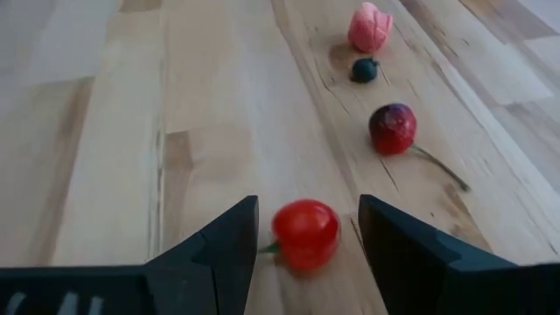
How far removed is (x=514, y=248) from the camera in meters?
0.115

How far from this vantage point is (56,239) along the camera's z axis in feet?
0.397

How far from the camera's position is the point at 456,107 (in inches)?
6.22

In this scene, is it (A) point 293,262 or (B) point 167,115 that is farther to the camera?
(B) point 167,115

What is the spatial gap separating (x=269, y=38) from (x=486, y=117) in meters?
0.142

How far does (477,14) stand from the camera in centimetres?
20.8

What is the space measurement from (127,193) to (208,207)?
0.040 metres

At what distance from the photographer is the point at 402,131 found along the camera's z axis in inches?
5.15

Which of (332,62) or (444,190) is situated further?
(332,62)

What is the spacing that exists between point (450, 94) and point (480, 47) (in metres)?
0.055

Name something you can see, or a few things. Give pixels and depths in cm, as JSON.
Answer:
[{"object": "dark red cherry", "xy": [393, 128], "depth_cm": 13.1}, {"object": "tiny dark berry", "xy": [364, 69], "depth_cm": 16.4}, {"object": "small red round toy", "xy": [304, 232], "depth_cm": 10.3}]

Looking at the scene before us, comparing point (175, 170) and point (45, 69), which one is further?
point (45, 69)

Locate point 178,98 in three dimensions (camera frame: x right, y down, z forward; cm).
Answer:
(-6.3, -3.6, 16.6)

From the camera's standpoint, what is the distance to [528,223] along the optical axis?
0.121 metres

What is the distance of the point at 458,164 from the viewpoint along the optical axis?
137mm

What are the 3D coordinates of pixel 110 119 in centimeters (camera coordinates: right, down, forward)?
(-9.8, -2.3, 15.9)

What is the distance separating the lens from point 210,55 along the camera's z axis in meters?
0.188

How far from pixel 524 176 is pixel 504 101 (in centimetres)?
4.9
